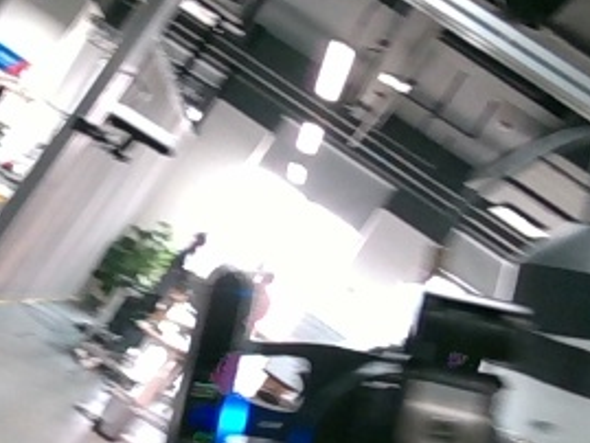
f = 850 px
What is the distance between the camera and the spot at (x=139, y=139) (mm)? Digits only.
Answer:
1280
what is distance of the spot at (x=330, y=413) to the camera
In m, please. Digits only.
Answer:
0.311
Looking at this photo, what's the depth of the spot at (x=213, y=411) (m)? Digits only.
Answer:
0.318
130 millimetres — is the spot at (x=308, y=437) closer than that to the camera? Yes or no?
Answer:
no
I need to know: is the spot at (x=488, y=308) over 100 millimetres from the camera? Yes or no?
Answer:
yes
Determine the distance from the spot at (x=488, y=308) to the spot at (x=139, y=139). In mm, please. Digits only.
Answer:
1016
